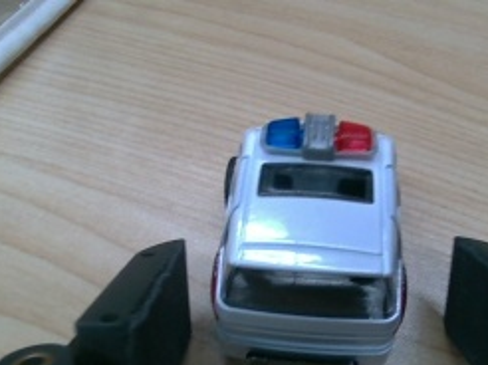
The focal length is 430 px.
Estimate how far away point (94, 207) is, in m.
0.124
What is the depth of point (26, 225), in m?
0.121
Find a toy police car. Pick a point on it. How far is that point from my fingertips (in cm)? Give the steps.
Where the fingertips would meet: at (315, 263), depth: about 11.2 cm
Toy police car: at (308, 286), depth: about 8.2 cm
Forward = object depth - fingertip depth = 8.2 - 11.2 = -3.0 cm
Right of the fingertips: about -0.4 cm
Down from the fingertips: about 0.3 cm
Straight-line distance = sqrt(forward^2 + right^2 + down^2) = sqrt((-3.0)^2 + (-0.4)^2 + 0.3^2) = 3.0 cm
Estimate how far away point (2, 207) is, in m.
0.124
